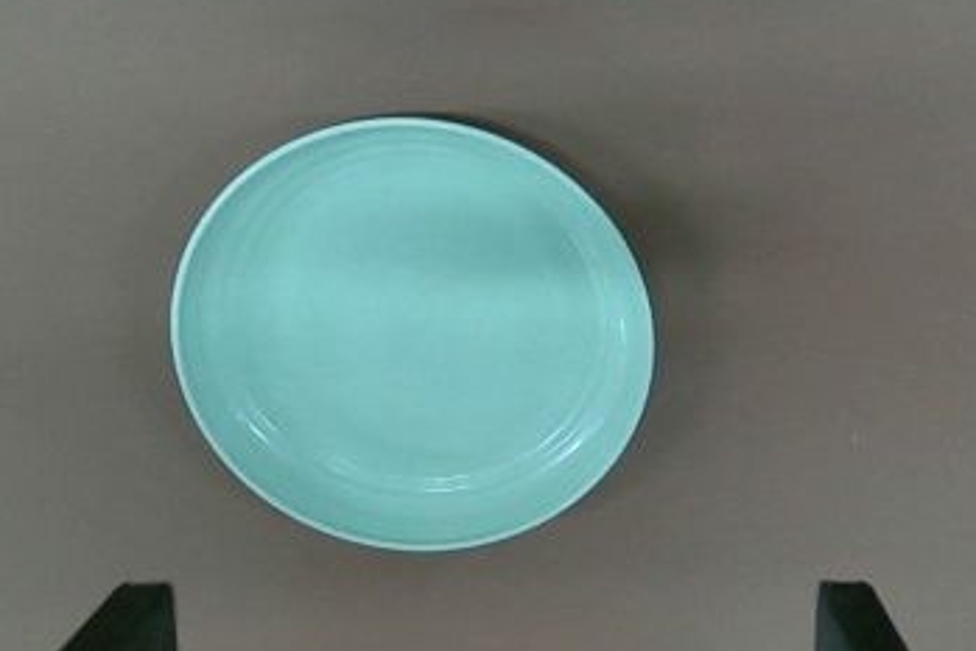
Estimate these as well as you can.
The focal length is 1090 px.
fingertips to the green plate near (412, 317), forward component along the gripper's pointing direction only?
roughly 11.8 in
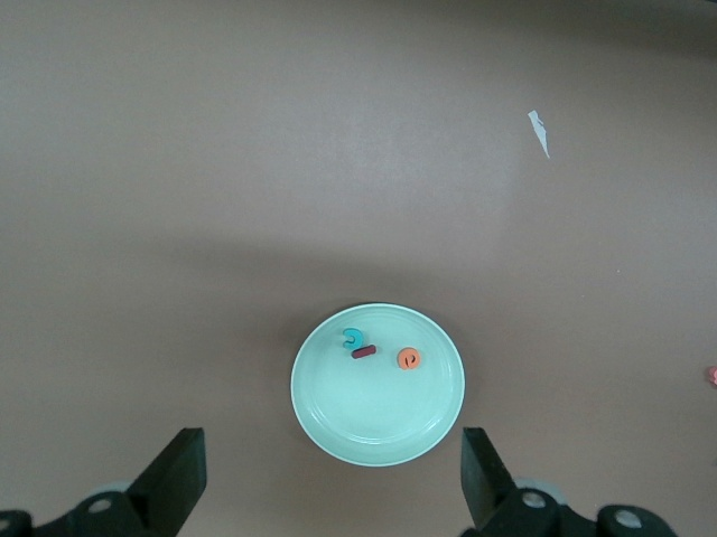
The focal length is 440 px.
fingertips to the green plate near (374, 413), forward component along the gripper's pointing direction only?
roughly 13.6 in
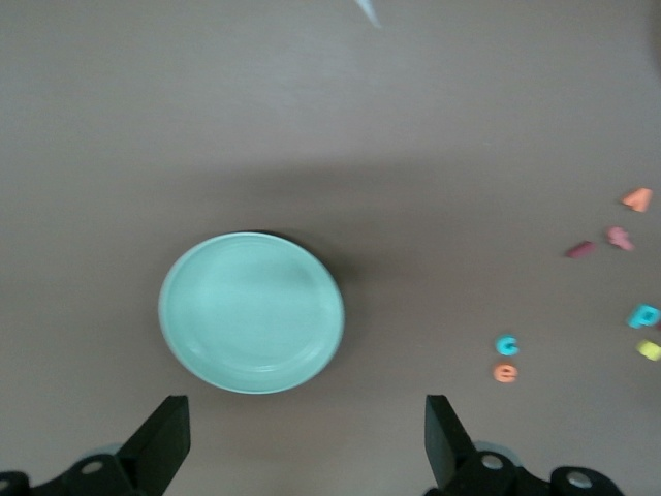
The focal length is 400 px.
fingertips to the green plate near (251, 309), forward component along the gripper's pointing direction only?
roughly 11.6 in
